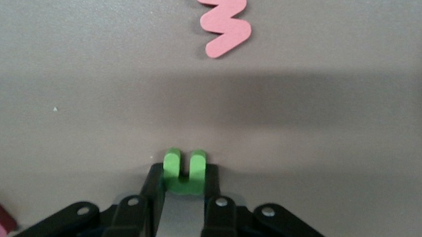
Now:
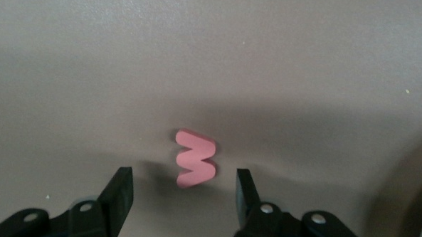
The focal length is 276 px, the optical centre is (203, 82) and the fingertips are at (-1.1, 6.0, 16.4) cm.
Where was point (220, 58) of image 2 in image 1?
out of view
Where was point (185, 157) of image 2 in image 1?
[210, 17]
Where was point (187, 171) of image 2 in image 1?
[216, 35]
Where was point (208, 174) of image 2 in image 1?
[243, 33]
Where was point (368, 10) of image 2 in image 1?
out of view
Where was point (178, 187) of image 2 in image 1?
[208, 56]
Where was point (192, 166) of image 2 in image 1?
[221, 28]
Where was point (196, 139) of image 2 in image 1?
out of view
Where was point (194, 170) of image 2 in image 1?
[225, 32]
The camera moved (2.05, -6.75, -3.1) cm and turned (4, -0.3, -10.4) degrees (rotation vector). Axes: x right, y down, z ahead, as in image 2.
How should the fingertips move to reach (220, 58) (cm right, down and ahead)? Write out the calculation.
In image 1: out of view, so can't triangulate
Depth by eye: about 17.1 cm
Right of the camera = (x - centre x) * depth / focal length = (220 - 203) * 17.1 / 276 = 1.1 cm
Down from the camera = (y - centre y) * depth / focal length = (58 - 82) * 17.1 / 276 = -1.5 cm
From the fingertips = (right, down, depth) - fingertips = (1.1, -1.5, 17.1) - (-1.1, 6.0, 16.4) = (2.2, -7.5, 0.7) cm
Between the fingers? no
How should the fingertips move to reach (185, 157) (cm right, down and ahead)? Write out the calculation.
In image 1: (210, 17)
Lens distortion: small
With the camera's turn undone = (210, 17) rotated by (-4, 0.3, 10.4) degrees = (221, 39)
Shift in y = 39 - 157 = -118 px
Pixels from centre = 39 - 82 = -43 px
Depth = (focal length * move down - pixels from centre * move ahead) / shift = (276 * (-6.75) - (-43) * (-3.1)) / (-118) = (-1863 - 133.3) / (-118) = -1996.3 / (-118) = 16.9 cm
Right of the camera = (x - centre x) * depth / focal length = (185 - 203) * 16.9 / 276 = -1.1 cm
Down from the camera = (y - centre y) * depth / focal length = (157 - 82) * 16.9 / 276 = 4.6 cm
From the fingertips = (right, down, depth) - fingertips = (-1.1, 4.6, 16.9) - (-1.1, 6.0, 16.4) = (0.0, -1.4, 0.5) cm
Between the fingers? maybe
